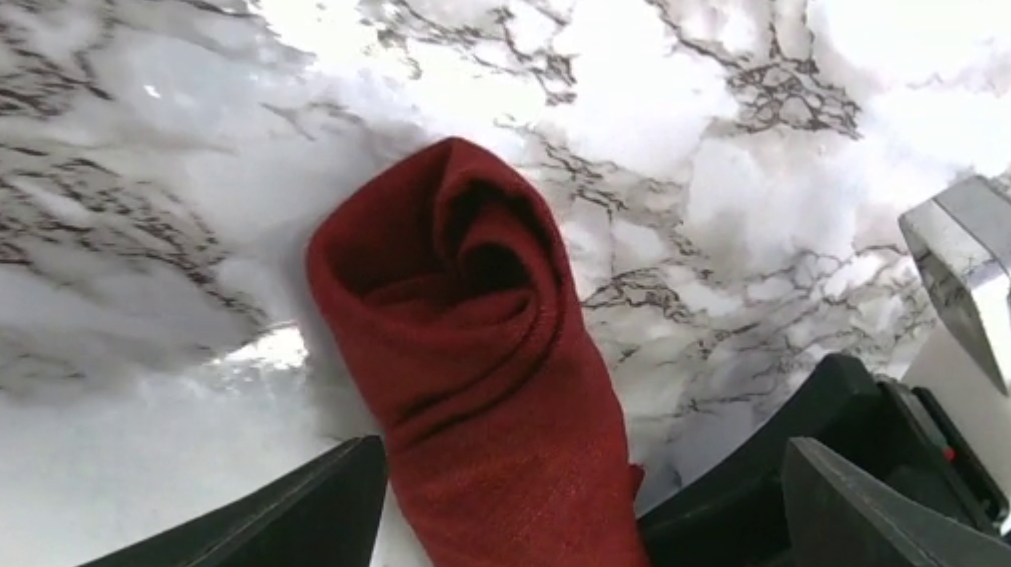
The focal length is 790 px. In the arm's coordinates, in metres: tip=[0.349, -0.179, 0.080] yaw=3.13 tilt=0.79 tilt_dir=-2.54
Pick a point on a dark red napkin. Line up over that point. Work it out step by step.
Dark red napkin: pixel (438, 270)
Where the gripper would land: (494, 396)
Offset right in the picture ≈ 0.001 m
Offset up in the picture ≈ 0.023 m
Picture right, in the arm's axes = (cos(yaw), sin(yaw)) = (cos(3.13), sin(3.13)) = (-1.000, 0.012)
Picture up, in the arm's axes = (-sin(yaw), cos(yaw)) = (-0.012, -1.000)
Move = offset right * picture right + offset up * picture up = 0.001 * (-1.000, 0.012) + 0.023 * (-0.012, -1.000) = (-0.001, -0.023) m
Target = tip + move = (0.349, -0.179) + (-0.001, -0.023) = (0.348, -0.202) m
Distance to move = sqrt((-0.001)^2 + (-0.023)^2) = 0.023 m
Lined up already (within 0.02 m)? 0.023 >= 0.02, so no
